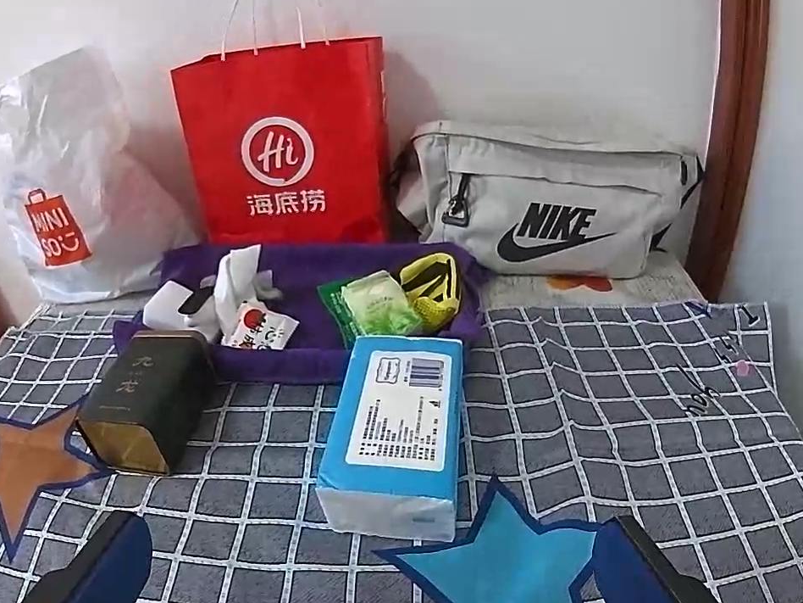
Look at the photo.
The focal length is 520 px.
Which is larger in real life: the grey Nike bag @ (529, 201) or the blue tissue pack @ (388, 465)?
grey Nike bag
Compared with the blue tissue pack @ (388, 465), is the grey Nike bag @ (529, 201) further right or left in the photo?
right
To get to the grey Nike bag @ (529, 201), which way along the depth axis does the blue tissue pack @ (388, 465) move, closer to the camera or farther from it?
farther
